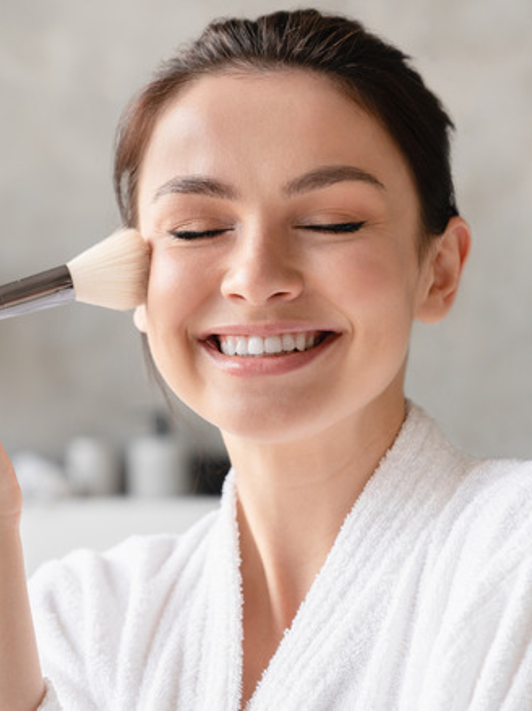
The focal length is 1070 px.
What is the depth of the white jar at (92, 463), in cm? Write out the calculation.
Endpoints: (92, 437), (92, 497)
Physical span ~ 13.3 cm
Span in pixels = 497 - 437 = 60 px
Distance = focal length * physical span / span in pixels = 1070 * 13.3 / 60 = 237.2 cm
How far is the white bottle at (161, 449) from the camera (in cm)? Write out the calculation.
Endpoints: (157, 410), (157, 498)
Physical span ~ 18.9 cm
Span in pixels = 498 - 410 = 88 px
Distance = focal length * physical span / span in pixels = 1070 * 18.9 / 88 = 229.8 cm
